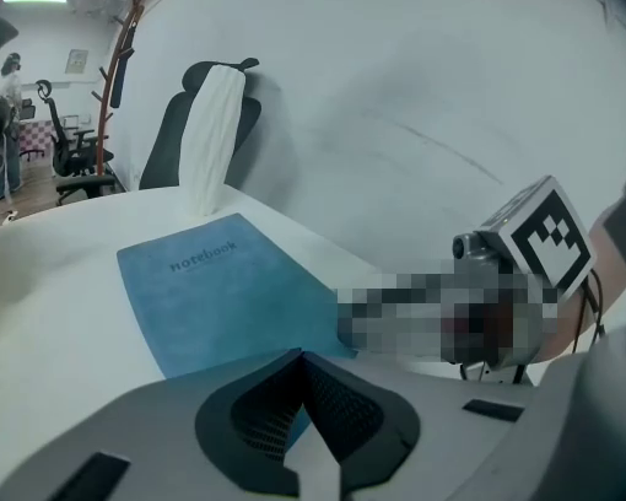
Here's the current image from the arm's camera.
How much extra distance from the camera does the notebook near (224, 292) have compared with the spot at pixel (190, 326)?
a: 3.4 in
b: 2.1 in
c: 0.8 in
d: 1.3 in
d
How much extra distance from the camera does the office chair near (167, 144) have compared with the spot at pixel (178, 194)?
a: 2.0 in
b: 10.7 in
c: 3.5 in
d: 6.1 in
b
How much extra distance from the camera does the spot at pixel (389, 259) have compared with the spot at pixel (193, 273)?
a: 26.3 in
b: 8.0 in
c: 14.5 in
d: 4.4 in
c
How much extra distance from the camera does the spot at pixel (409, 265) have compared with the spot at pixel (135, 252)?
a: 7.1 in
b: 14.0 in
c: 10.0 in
b
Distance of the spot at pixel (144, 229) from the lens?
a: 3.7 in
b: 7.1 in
b
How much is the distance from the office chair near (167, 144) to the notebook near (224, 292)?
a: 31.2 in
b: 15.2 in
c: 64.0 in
a
